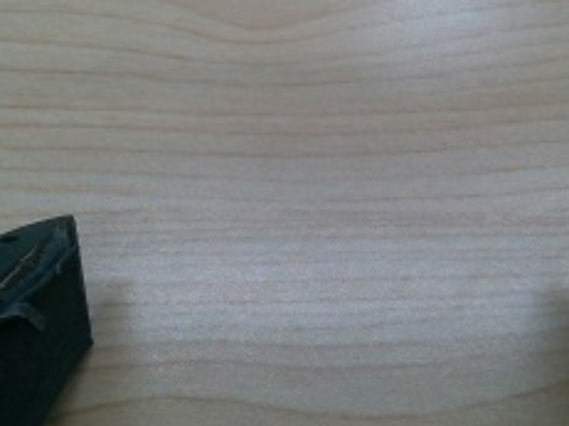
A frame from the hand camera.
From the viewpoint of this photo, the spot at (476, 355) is 95 mm away.
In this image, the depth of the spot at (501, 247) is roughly 103 mm.
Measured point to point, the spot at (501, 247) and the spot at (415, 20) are 59 mm apart.
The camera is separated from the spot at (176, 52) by 127 mm.
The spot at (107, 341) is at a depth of 98 mm.
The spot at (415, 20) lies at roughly 129 mm from the camera.
